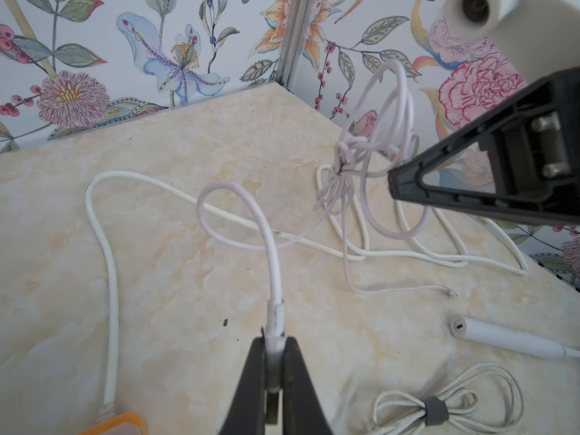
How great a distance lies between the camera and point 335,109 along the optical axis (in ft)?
2.110

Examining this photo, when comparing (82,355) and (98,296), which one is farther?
(98,296)

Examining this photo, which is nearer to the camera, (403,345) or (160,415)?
(160,415)

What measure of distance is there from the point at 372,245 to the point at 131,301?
1.003 ft

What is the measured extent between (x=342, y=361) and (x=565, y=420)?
25.3cm

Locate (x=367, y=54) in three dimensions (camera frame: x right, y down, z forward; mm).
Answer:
(162, -324, 542)

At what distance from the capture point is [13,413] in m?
0.180

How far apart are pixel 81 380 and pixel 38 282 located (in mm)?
100

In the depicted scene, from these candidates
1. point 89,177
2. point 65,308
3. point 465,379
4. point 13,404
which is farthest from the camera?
point 89,177

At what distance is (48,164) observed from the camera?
309 millimetres

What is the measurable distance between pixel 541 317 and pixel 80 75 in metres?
0.718

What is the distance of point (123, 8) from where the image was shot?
331 millimetres

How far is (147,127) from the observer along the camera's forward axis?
400mm

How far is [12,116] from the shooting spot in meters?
0.307

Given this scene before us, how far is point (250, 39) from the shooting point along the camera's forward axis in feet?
1.751

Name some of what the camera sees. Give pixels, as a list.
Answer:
- pale lilac cable (270, 257)

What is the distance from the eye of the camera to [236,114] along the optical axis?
490 mm

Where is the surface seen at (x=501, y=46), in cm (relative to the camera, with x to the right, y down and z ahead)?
(11.4, -8.7, 14.3)
